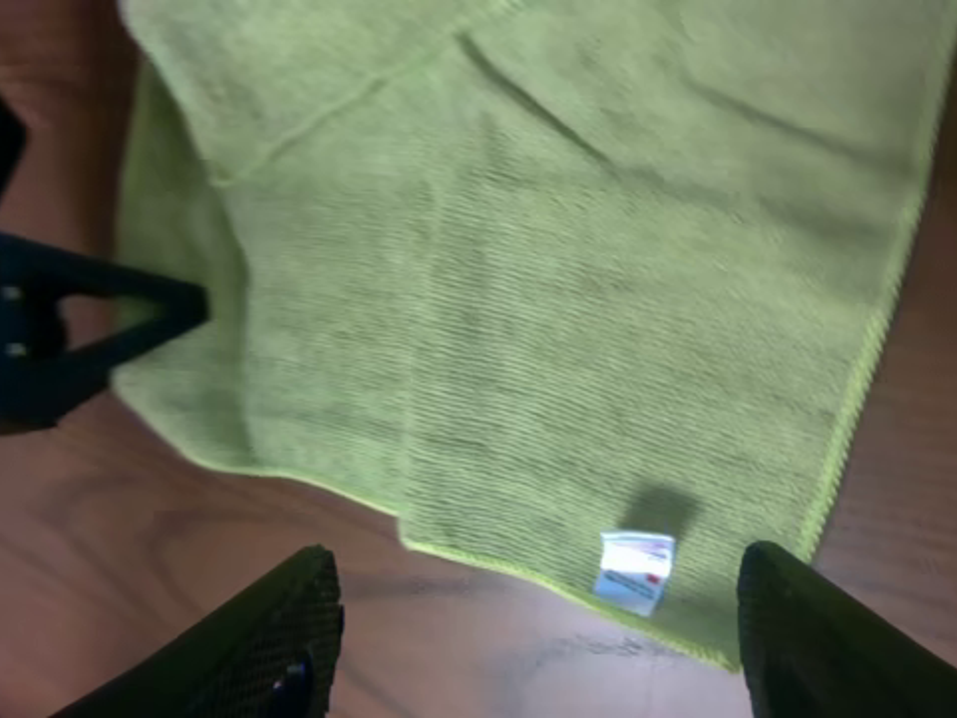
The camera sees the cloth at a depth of 21.3 cm.
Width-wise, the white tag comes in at 2.2 cm.
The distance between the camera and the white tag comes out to 20.7 cm.
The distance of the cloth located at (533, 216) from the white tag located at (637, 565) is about 11.8 cm.
